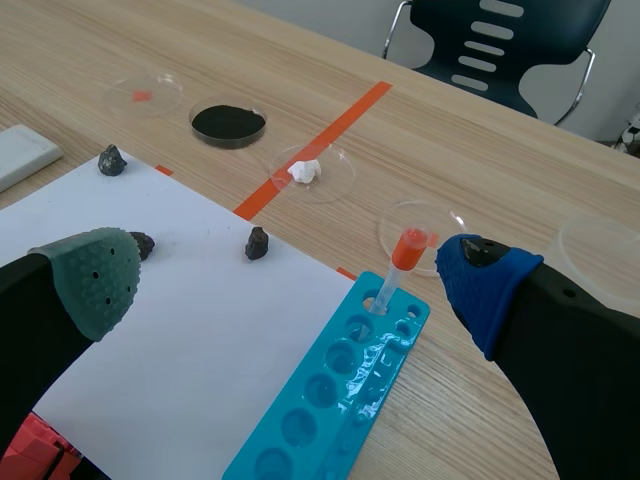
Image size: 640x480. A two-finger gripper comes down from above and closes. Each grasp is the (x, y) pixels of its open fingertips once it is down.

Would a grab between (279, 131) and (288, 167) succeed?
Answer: No

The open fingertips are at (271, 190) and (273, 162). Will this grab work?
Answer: No

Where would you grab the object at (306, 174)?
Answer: [[282, 174], [325, 171]]

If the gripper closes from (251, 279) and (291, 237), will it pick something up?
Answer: No

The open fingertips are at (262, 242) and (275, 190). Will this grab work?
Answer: No

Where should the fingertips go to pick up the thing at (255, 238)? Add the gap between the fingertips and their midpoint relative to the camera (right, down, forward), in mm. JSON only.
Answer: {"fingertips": [[237, 242], [278, 254]], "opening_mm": 39, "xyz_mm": [-60, 9, 346]}

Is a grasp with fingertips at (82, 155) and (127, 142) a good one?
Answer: No

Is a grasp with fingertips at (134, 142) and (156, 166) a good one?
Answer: No

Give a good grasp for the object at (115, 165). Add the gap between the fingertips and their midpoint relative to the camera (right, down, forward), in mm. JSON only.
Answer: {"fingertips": [[88, 173], [136, 160]], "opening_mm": 45, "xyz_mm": [-214, -71, 388]}

